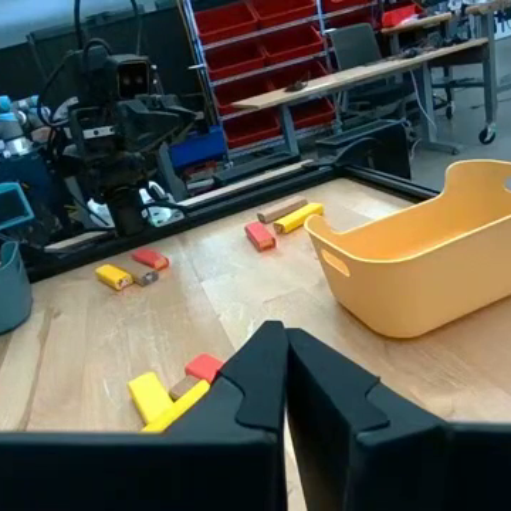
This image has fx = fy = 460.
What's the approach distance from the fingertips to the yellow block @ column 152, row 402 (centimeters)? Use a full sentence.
The fingertips would come level with the yellow block @ column 152, row 402 after a forward move of 19.5 centimeters.
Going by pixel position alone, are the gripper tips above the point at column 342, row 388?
Yes.
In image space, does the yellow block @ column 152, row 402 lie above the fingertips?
No.
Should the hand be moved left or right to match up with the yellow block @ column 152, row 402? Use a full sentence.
The yellow block @ column 152, row 402 lies to the gripper's left.
